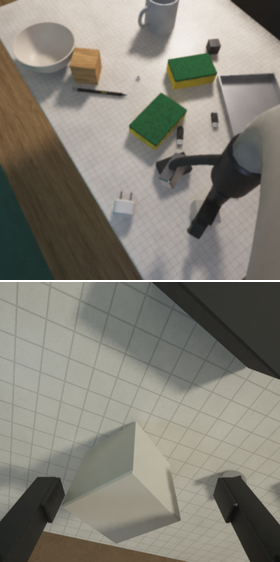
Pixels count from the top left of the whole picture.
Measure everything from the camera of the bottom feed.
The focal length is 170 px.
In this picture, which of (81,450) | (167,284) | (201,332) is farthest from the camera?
(81,450)

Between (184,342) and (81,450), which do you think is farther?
(81,450)

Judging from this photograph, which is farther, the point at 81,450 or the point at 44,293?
the point at 81,450

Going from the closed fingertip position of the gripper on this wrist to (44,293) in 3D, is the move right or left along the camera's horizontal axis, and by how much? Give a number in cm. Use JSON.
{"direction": "left", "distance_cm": 4.0}

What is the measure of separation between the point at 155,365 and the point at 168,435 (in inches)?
1.73

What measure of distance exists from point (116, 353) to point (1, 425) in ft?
0.278

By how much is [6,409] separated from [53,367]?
4.1 cm

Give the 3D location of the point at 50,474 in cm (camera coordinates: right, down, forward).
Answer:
(-6.7, 3.9, 12.3)

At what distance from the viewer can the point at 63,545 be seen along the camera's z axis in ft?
0.999

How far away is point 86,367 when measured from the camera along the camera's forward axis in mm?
85

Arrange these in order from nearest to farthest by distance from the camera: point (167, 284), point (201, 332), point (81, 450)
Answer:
point (167, 284) < point (201, 332) < point (81, 450)

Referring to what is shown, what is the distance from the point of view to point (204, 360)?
8.3 centimetres

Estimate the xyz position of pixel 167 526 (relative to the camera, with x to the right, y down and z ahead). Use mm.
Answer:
(26, 98, 155)

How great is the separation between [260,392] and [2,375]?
138 mm

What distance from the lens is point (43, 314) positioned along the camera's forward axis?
7.4 cm

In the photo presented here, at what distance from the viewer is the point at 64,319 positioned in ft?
0.245

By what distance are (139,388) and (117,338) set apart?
2.6cm

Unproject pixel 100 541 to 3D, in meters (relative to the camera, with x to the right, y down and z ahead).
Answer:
(-0.040, 0.122, 0.169)

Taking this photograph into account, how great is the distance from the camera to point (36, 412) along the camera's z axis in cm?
9.8

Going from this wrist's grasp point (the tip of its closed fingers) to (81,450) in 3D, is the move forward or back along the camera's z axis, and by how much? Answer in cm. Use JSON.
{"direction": "forward", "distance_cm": 2.7}

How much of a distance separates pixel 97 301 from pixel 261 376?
0.087 metres

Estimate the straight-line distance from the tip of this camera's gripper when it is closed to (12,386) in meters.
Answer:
0.087

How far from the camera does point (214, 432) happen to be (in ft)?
0.339

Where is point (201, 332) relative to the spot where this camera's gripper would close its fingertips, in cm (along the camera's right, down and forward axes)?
(2.9, -7.4, -0.8)

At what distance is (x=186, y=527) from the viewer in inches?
6.14

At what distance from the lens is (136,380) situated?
0.088 meters
